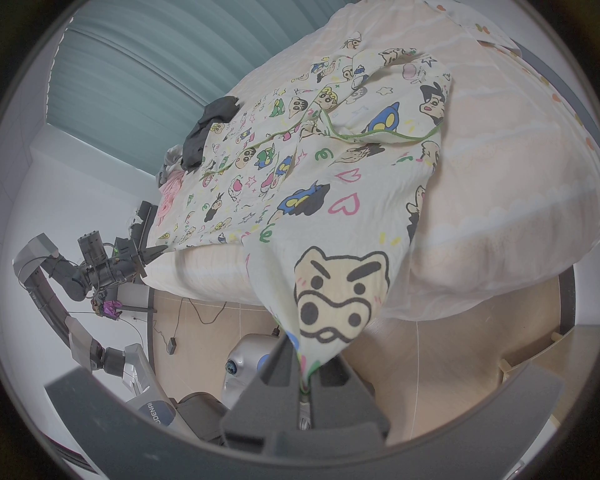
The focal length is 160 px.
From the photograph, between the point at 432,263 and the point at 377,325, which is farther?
the point at 377,325

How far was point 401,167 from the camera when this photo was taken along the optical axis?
0.093 metres

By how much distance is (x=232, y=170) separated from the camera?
11.89 inches

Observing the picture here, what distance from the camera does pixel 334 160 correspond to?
0.158 metres

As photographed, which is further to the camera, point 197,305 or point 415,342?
point 197,305

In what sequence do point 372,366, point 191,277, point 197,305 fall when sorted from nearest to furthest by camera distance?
1. point 191,277
2. point 372,366
3. point 197,305

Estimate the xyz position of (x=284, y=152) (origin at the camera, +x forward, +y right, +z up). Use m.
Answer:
(0.220, -0.023, 0.130)

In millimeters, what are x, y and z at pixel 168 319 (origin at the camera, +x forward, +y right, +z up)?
(1372, -1453, -874)

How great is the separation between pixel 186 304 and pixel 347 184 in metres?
1.585

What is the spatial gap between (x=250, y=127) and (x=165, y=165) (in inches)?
25.82

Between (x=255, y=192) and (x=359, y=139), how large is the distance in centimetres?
15.9

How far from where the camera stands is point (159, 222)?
698 millimetres

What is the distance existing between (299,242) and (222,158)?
0.414 m

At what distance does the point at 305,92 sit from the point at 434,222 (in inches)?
12.74

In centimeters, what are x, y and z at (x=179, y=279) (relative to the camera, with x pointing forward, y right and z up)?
(37.3, -33.0, -10.9)

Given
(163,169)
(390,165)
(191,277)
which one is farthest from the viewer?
(163,169)

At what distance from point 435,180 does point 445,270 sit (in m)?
0.076

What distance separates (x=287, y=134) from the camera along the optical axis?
23.3 centimetres

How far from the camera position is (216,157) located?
0.409 metres

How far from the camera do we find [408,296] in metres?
0.128

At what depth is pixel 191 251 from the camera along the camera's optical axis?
1.078 ft

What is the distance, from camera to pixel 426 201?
110 millimetres
